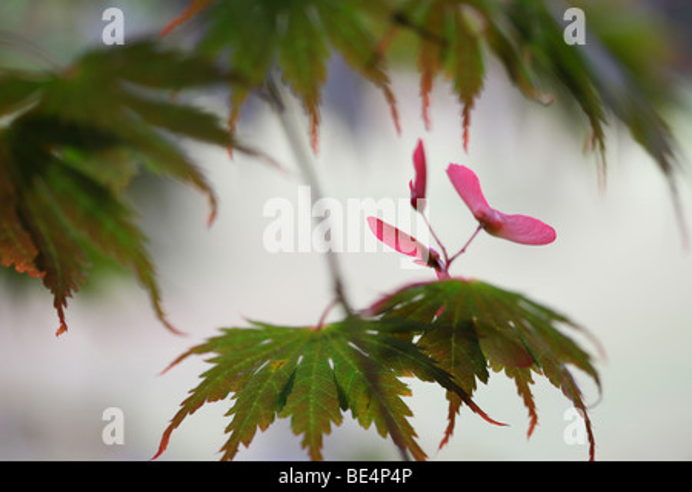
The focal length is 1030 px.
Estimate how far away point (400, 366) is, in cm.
22.9
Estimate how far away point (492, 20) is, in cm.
28.9
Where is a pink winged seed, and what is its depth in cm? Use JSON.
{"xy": [495, 217], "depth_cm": 23.5}
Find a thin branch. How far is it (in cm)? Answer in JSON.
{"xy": [309, 172], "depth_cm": 28.6}
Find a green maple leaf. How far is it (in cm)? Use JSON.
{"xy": [314, 380], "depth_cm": 23.2}
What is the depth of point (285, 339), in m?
0.246
